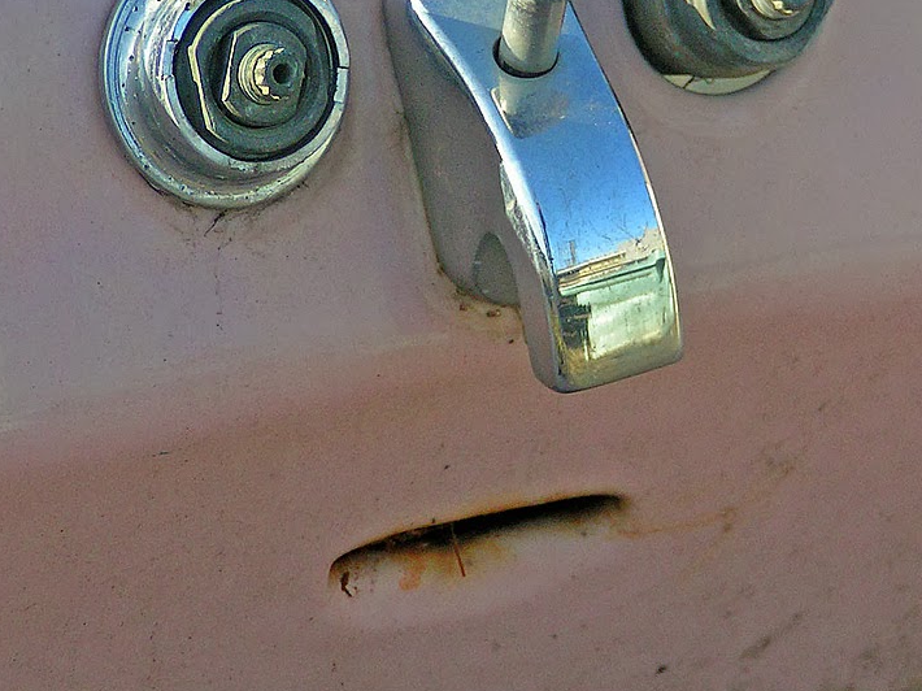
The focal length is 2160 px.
Prompt: The drain slot length?
(A) 71 mm
(B) 106 mm
(C) 48 mm
Response: (A) 71 mm

Prompt: Could you estimate how far the chrome faucet spout at column 529, row 151 is from the camera?
(A) 91 mm
(B) 197 mm
(C) 423 mm
Response: (C) 423 mm

